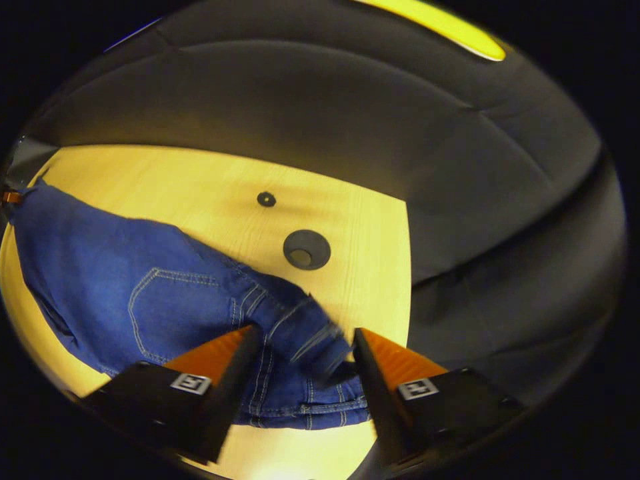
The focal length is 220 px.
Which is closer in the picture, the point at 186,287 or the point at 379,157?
the point at 186,287

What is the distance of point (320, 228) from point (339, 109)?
0.187 meters

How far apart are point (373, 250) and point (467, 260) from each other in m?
0.260

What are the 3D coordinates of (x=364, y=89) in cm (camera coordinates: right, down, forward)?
(5.3, -19.1, 18.1)

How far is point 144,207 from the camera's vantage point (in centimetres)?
25.5

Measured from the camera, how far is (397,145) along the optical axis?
25.2cm

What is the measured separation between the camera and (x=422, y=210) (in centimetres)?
35.4

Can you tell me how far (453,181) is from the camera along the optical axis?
27.5 centimetres

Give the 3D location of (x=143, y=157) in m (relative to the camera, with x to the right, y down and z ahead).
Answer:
(-0.355, -0.196, 0.296)

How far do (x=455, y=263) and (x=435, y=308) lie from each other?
0.133 metres

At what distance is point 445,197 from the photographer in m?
0.311

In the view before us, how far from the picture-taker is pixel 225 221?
27.9cm

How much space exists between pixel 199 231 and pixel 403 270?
0.298 meters

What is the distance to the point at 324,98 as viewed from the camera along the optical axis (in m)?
0.201

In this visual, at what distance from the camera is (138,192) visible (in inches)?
10.36

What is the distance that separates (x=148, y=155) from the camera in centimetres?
30.0

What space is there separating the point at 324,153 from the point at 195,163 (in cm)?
23.3

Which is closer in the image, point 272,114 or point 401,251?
point 272,114

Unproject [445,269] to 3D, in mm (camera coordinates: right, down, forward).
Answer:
(290, 75, 432)

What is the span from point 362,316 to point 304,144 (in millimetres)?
278
